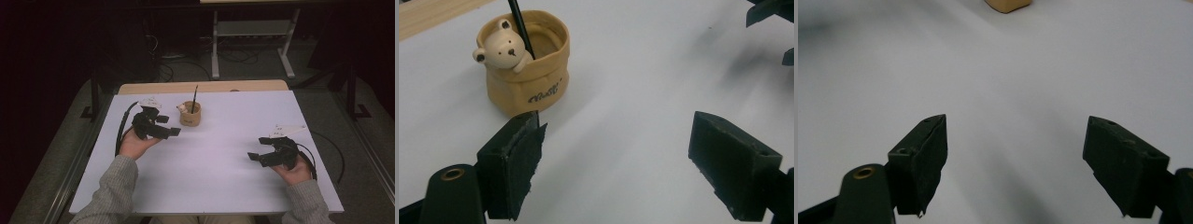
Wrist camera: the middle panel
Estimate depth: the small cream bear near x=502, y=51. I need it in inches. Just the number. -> 5.9
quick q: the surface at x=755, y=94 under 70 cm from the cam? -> Yep
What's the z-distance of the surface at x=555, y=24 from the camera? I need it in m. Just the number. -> 0.208
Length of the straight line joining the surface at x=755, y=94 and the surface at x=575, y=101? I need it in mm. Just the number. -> 252
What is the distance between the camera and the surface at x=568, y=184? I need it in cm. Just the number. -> 20.6
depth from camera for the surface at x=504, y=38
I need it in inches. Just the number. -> 5.9
